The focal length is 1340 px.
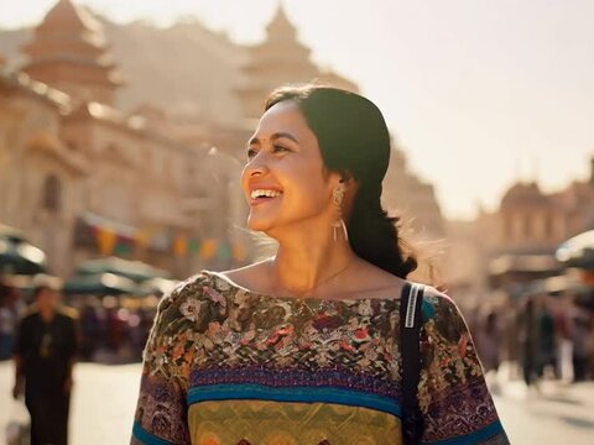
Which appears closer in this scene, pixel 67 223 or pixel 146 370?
pixel 146 370

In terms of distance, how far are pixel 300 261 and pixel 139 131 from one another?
58.6 metres

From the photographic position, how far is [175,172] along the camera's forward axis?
67.1 m

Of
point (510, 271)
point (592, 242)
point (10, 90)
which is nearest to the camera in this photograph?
point (592, 242)

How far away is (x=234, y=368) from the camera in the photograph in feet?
10.3

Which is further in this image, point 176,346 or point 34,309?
point 34,309

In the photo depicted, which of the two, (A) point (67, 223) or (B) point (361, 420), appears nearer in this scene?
(B) point (361, 420)

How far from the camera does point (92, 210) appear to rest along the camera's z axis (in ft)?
179

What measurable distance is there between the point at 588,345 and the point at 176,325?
23.2 metres

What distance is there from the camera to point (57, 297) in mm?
10748

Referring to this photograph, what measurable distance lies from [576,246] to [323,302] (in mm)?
16229

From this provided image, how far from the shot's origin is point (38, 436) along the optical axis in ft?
32.1

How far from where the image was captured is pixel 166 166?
217 feet

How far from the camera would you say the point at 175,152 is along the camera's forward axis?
67108 mm

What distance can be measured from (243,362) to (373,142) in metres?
0.65

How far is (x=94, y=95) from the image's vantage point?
65006 mm

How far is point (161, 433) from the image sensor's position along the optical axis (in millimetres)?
3215

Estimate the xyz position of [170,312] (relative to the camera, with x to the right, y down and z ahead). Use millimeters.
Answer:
(-314, 222, 3315)

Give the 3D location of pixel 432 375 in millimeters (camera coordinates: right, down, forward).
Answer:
(316, 356, 3135)

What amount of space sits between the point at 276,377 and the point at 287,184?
47 centimetres

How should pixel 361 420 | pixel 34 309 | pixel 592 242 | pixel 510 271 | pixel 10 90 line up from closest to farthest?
pixel 361 420, pixel 34 309, pixel 592 242, pixel 10 90, pixel 510 271

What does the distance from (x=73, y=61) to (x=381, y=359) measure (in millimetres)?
61806

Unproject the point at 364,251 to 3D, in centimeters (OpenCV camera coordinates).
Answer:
(17, 8, 347)
